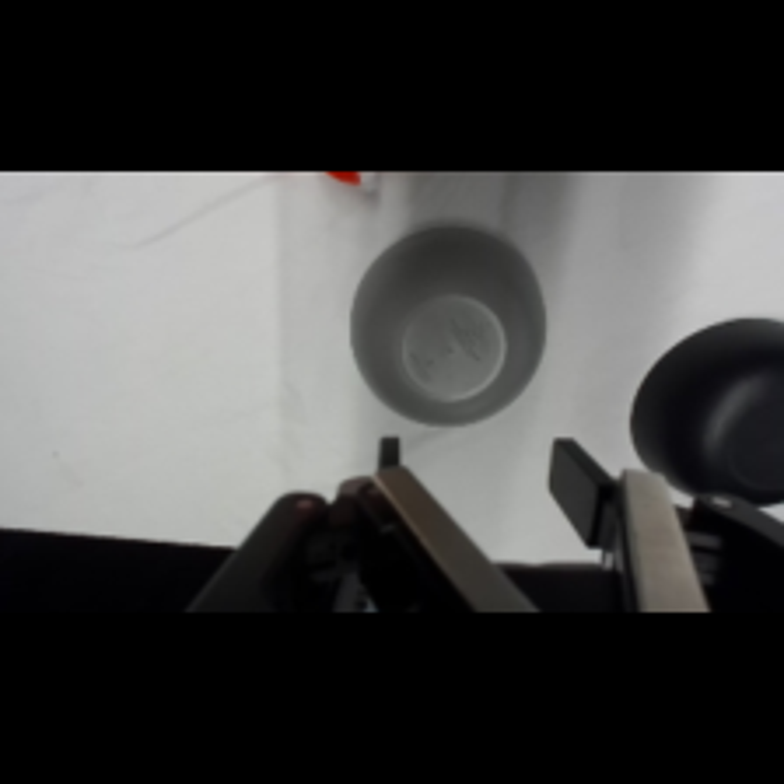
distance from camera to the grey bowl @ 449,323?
339 mm

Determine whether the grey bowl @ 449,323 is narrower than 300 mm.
Yes

